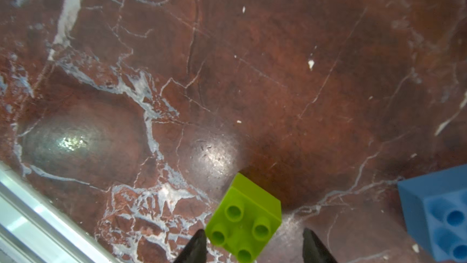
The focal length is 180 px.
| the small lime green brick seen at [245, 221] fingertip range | 1.0 centimeters |
